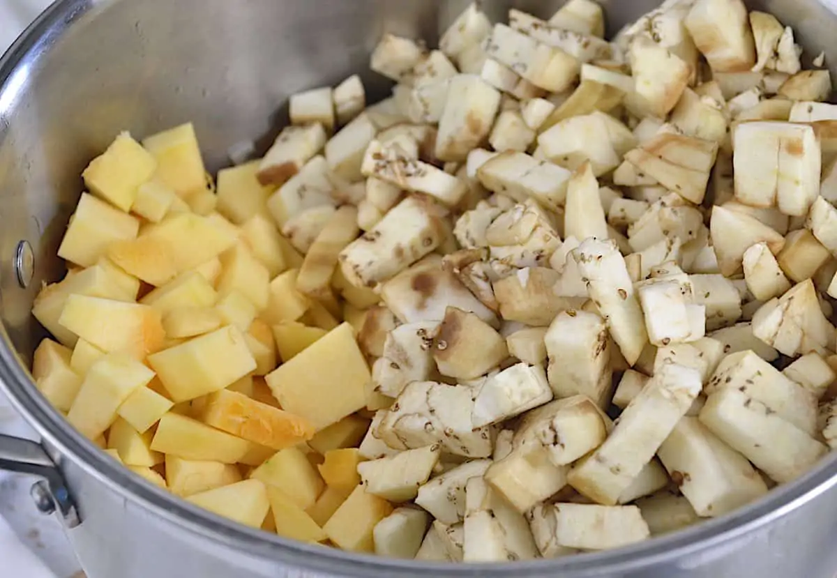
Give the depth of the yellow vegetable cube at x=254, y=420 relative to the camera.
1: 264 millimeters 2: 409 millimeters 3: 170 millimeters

2

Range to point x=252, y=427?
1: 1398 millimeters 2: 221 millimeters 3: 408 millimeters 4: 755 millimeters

3

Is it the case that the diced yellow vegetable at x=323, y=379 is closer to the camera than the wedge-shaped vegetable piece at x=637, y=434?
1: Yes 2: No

2

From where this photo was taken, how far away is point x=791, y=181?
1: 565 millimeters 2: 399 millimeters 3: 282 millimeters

2

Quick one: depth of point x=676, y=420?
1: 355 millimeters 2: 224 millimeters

1

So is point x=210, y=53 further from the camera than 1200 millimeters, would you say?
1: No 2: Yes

1

